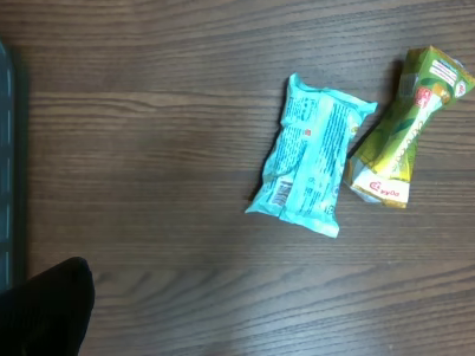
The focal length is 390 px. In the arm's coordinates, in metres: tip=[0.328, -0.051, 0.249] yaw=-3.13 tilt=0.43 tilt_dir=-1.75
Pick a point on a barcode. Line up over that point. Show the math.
Barcode: pixel (284, 185)
Going straight down, the gripper lands at: (261, 173)
Error right in the image ~ 0.019 m
Error up in the image ~ -0.009 m
Image right, in the arm's axes = (cos(yaw), sin(yaw)) = (cos(-3.13), sin(-3.13)) = (-1.000, -0.012)
Image up, in the arm's axes = (-sin(yaw), cos(yaw)) = (0.012, -1.000)
Move = error right * image right + error up * image up = 0.019 * (-1.000, -0.012) + (-0.009) * (0.012, -1.000) = (-0.019, 0.009) m
Goal = tip + move = (0.328, -0.051) + (-0.019, 0.009) = (0.309, -0.042) m
Distance to move = sqrt((-0.019)**2 + 0.009**2) = 0.021 m
Already lined up (within 0.02 m)? 0.021 >= 0.02, so no
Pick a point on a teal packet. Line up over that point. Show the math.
Teal packet: pixel (324, 115)
Going straight down, the gripper lands at: (261, 173)
Error right in the image ~ 0.052 m
Error up in the image ~ 0.050 m
Image right, in the arm's axes = (cos(yaw), sin(yaw)) = (cos(-3.13), sin(-3.13)) = (-1.000, -0.012)
Image up, in the arm's axes = (-sin(yaw), cos(yaw)) = (0.012, -1.000)
Move = error right * image right + error up * image up = 0.052 * (-1.000, -0.012) + 0.050 * (0.012, -1.000) = (-0.051, -0.051) m
Goal = tip + move = (0.328, -0.051) + (-0.051, -0.051) = (0.277, -0.102) m
Distance to move = sqrt((-0.051)**2 + (-0.051)**2) = 0.072 m
Already lined up (within 0.02 m)? 0.072 >= 0.02, so no
